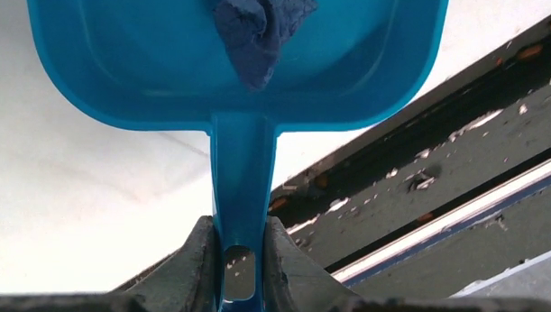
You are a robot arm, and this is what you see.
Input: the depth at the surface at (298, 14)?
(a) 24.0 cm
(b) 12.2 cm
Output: b
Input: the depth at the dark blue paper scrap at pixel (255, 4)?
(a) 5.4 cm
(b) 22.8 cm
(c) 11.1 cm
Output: c
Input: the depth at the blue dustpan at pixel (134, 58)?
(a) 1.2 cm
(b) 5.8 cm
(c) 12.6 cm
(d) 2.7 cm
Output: c
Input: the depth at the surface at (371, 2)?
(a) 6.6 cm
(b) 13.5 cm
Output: b
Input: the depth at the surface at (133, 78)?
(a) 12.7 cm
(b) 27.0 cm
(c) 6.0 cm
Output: a
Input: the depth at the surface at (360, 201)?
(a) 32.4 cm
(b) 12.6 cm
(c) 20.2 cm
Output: c
